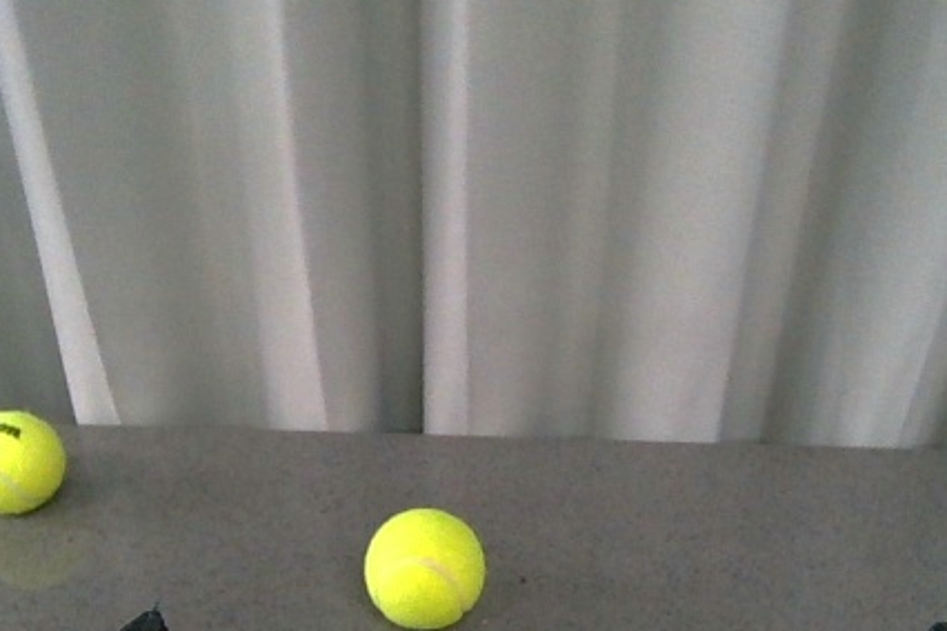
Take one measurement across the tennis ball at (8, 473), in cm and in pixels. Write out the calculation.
Actual size ≈ 6.7 cm
Edge pixels: (8, 412), (8, 514)
Size in pixels = 514 − 412 = 102 px
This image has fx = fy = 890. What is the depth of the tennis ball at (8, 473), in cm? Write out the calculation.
Distance from the camera = focal length × actual size / size in pixels = 890 × 6.7 / 102 = 58.5 cm
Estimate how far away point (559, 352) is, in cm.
70.1
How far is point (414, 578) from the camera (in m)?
0.472
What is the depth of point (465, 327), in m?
0.650
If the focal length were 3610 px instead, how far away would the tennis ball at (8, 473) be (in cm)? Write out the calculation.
Distance from the camera = focal length × actual size / size in pixels = 3610 × 6.7 / 102 = 237.1 cm
